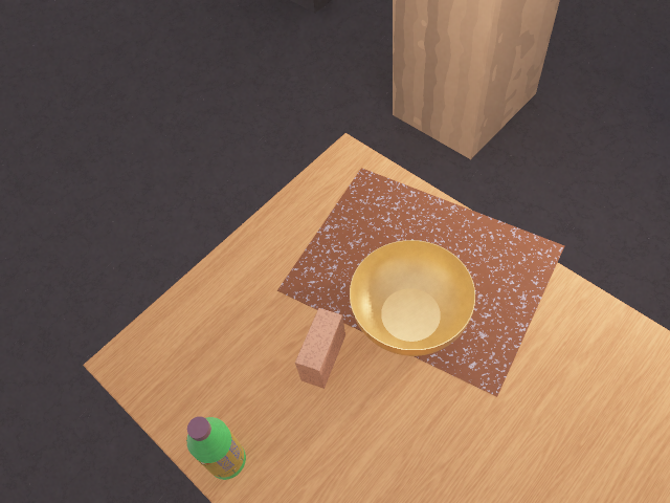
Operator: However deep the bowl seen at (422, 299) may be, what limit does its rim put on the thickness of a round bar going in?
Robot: 20.3 centimetres
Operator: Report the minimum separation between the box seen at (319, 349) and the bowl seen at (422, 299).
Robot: 1.7 centimetres
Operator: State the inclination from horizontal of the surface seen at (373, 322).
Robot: 38°
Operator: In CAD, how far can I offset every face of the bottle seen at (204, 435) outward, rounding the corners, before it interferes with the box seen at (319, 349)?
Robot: 14.1 centimetres
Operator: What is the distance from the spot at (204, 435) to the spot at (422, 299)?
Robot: 45.6 centimetres
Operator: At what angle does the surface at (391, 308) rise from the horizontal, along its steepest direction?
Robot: 0°
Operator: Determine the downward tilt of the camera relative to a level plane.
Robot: 57°
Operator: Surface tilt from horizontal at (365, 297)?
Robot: 47°
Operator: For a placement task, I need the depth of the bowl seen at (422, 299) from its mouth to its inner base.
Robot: 8.0 centimetres
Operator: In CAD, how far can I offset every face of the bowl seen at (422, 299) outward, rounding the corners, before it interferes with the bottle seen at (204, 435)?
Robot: 25.6 centimetres
